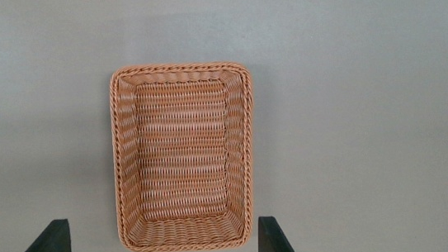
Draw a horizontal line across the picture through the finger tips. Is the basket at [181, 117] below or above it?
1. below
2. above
2

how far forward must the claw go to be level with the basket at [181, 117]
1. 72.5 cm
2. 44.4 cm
2

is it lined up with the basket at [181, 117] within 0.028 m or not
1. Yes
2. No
1

